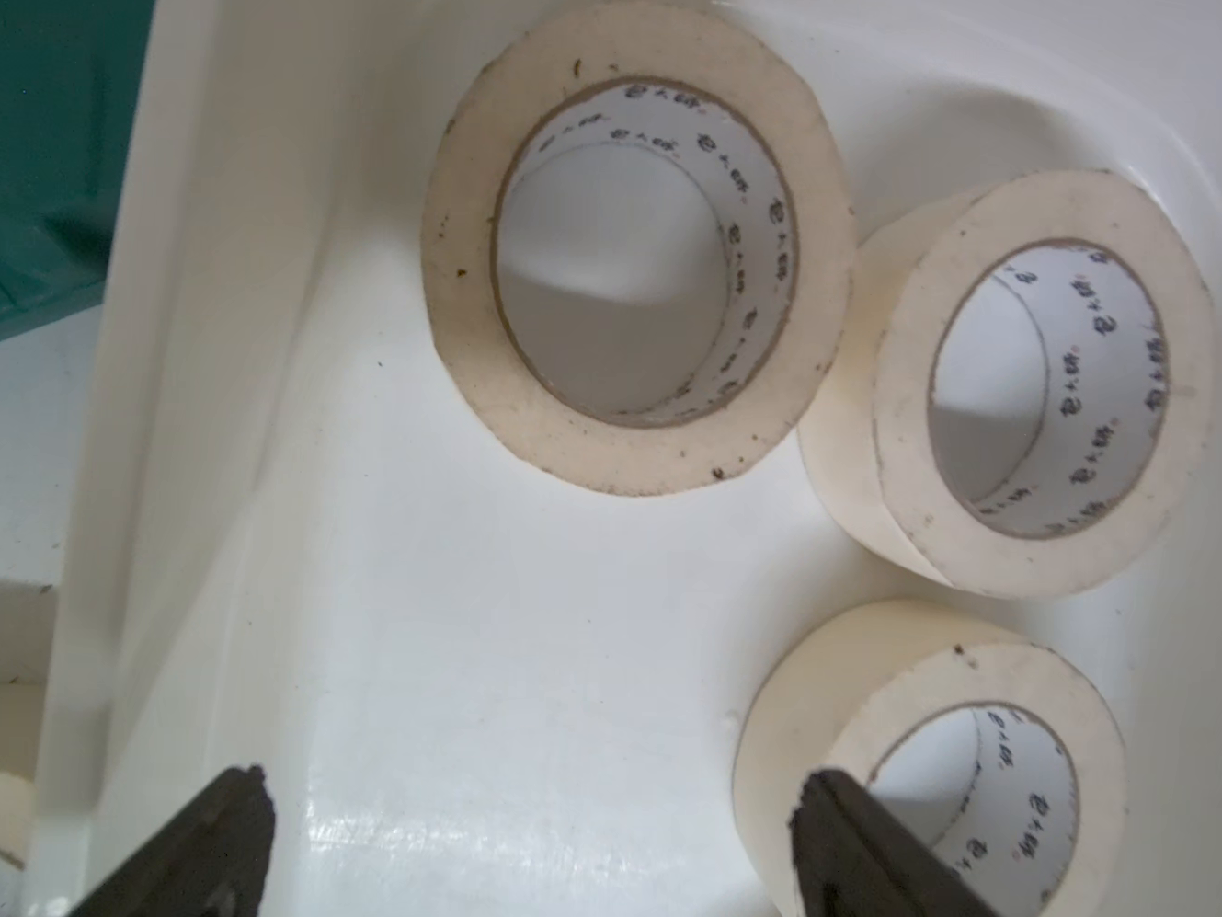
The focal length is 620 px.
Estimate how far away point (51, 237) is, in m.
0.123
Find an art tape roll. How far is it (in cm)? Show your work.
Pixel: (645, 76)
Opposite edges: (424, 209), (848, 289)
Span in the image = sqrt((848 - 424)^2 + (289 - 209)^2) = 431 px
Physical span ≈ 11.2 cm
Distance from the camera = focal length * physical span / span in the image = 620 * 11.2 / 431 = 16.1 cm
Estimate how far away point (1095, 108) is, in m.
0.201
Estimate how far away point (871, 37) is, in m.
0.191
